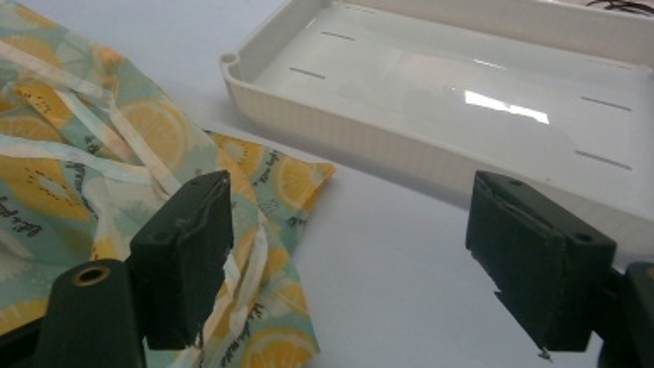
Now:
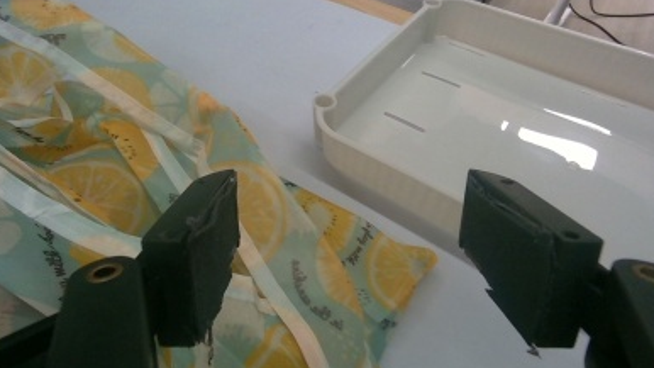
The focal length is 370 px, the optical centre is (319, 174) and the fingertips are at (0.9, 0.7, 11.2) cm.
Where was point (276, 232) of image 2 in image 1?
[181, 150]
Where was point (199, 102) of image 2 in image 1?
[102, 56]
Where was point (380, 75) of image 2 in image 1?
[282, 36]
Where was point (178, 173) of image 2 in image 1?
[92, 120]
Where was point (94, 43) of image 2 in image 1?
out of view
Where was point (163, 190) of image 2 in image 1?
[79, 134]
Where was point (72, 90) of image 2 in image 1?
out of view
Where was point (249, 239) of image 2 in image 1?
[157, 159]
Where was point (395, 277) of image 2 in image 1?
[299, 185]
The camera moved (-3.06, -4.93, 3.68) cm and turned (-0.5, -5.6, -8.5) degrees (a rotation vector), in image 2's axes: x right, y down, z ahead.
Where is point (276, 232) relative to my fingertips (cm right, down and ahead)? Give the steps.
In image 1: (181, 150)
Lens distortion: small
Without the rotation = (181, 150) rotated by (0.5, 5.6, 8.5) degrees = (226, 131)
Disparity in y = 131 - 232 = -101 px
Pixels from centre = 131 - 174 = -43 px
Depth = (focal length * move down - pixels from centre * move ahead) / disparity = (370 * (-4.93) - (-43) * 3.68) / (-101) = (-1824.1 - (-158.24)) / (-101) = -1665.86 / (-101) = 16.5 cm
Right of the camera = (x - centre x) * depth / focal length = (276 - 319) * 16.5 / 370 = -1.9 cm
Down from the camera = (y - centre y) * depth / focal length = (232 - 174) * 16.5 / 370 = 2.6 cm
From the fingertips = (right, down, depth) - fingertips = (-1.9, 2.6, 16.5) - (0.9, 0.7, 11.2) = (-2.8, 1.9, 5.3) cm
Between the fingers? no
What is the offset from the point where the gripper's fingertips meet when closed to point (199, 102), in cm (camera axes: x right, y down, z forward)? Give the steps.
In image 1: (102, 56)
Lens distortion: small
Without the rotation = (102, 56) rotated by (0.5, 5.6, 8.5) degrees = (166, 31)
Disparity in y = 31 - 102 = -71 px
Pixels from centre = 31 - 174 = -143 px
Depth = (focal length * move down - pixels from centre * move ahead) / disparity = (370 * (-4.93) - (-143) * 3.68) / (-71) = (-1824.1 - (-526.24)) / (-71) = -1297.86 / (-71) = 18.3 cm
Right of the camera = (x - centre x) * depth / focal length = (199 - 319) * 18.3 / 370 = -5.9 cm
Down from the camera = (y - centre y) * depth / focal length = (102 - 174) * 18.3 / 370 = -3.6 cm
From the fingertips = (right, down, depth) - fingertips = (-5.9, -3.6, 18.3) - (0.9, 0.7, 11.2) = (-6.8, -4.3, 7.1) cm
Between the fingers? no
